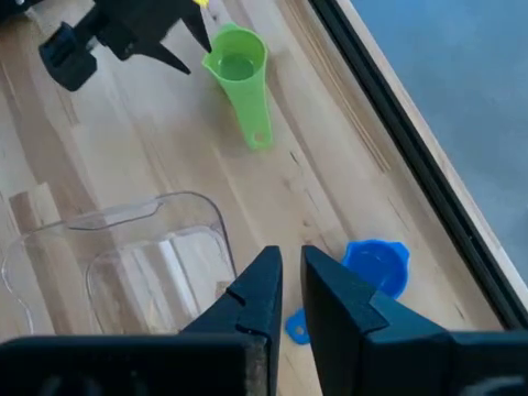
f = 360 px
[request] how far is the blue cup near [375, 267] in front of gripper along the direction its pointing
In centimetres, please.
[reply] About 20.7 centimetres
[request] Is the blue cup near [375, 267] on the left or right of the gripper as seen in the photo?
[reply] Right
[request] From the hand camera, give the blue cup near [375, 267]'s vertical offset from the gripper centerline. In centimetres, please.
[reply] Down 12.9 centimetres
